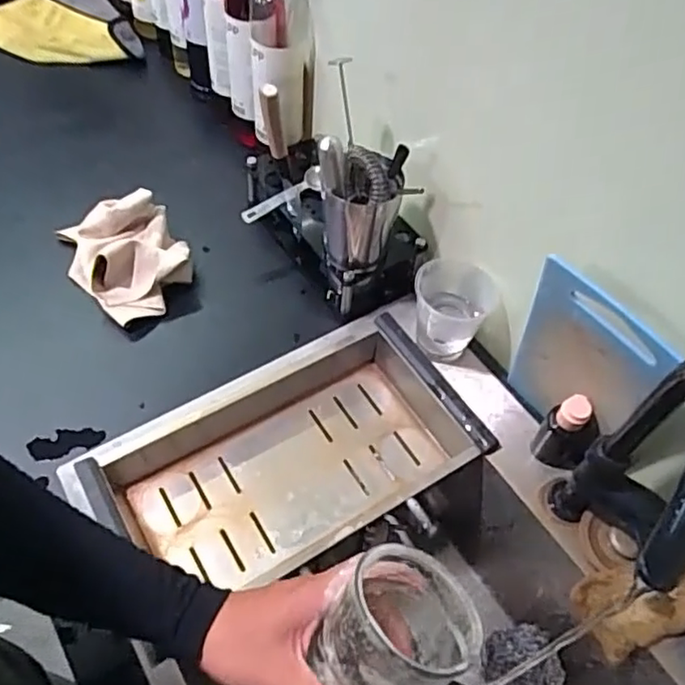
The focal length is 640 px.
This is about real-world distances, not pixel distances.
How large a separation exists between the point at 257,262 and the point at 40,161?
1.232ft

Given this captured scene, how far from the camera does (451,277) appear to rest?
0.716 meters

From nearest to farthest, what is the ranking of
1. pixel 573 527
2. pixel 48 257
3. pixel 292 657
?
pixel 292 657 < pixel 573 527 < pixel 48 257

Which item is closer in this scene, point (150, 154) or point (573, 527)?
point (573, 527)

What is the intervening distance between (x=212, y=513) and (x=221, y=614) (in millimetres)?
253

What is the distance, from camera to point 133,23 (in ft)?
3.532

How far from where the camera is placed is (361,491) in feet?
2.251

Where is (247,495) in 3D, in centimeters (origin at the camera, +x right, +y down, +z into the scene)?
(-10.1, 16.4, 67.9)

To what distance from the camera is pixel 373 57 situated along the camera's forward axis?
82.8cm

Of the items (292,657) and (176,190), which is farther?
(176,190)

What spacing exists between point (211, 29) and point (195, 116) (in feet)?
0.519

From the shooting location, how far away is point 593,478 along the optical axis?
580 mm

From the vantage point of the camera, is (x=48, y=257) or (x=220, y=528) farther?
(x=48, y=257)

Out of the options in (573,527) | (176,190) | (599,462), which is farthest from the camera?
(176,190)

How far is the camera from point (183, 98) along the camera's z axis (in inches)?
39.93

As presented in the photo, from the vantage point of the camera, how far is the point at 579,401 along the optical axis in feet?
1.962

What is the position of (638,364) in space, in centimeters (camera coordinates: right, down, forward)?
(23.6, 1.8, 50.7)

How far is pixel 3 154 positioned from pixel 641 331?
0.898m

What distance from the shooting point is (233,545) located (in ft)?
2.122

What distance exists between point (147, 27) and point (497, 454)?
3.036ft

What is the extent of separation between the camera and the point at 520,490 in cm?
66.4

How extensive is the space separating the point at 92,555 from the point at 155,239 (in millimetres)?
435

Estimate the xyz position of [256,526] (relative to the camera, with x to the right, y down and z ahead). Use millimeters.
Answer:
(-89, 191, 660)
